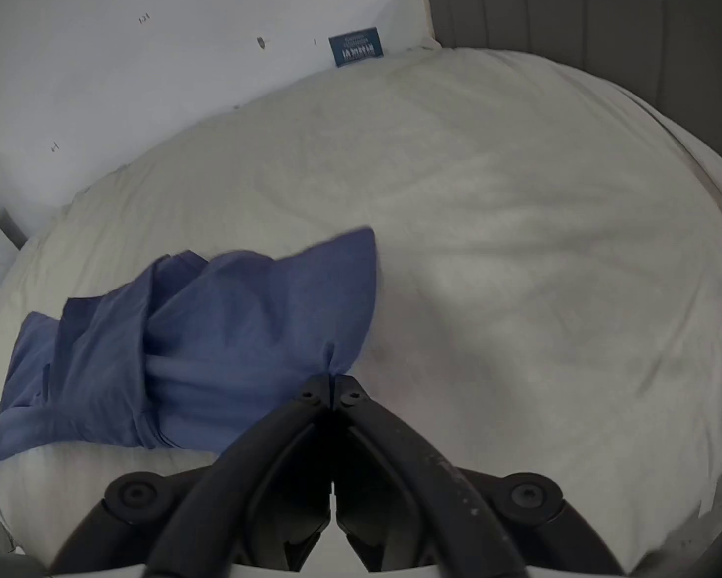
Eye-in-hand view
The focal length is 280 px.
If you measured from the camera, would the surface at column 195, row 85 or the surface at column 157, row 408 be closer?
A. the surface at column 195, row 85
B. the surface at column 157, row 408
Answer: B.
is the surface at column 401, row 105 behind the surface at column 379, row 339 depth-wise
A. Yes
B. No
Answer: A.
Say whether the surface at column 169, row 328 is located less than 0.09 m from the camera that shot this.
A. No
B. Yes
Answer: A.
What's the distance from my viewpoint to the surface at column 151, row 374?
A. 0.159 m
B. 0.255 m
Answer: A.
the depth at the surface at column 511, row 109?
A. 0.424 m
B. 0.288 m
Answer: B.
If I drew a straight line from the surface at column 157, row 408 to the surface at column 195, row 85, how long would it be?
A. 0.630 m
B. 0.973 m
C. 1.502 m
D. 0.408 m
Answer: B.
